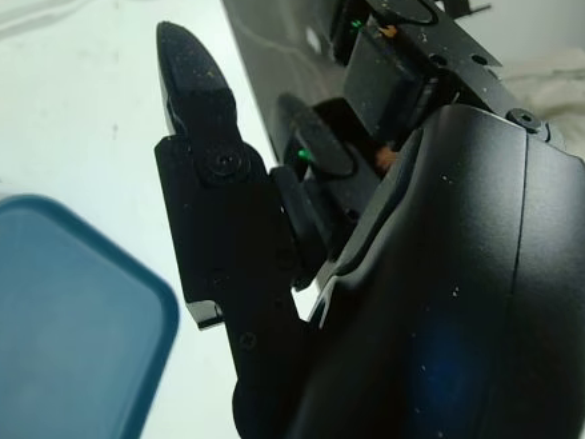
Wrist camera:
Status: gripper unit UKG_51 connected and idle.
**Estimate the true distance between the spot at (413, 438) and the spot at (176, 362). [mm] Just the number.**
318

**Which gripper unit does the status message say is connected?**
UKG_51

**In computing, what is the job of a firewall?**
A firewall monitors network traffic and blocks connections that its rules don't allow.

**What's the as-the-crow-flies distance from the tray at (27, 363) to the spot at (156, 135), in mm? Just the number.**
199

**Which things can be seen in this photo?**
A black robotic gripper, a blue tray, a white surface and small green lights can be seen.

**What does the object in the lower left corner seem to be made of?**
Probably plastic

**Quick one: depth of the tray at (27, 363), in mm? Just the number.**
242

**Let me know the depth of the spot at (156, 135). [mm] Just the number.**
360

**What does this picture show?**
It shows a close view of a black mechanical gripper over a white surface, with part of a blue tray at the lower left.

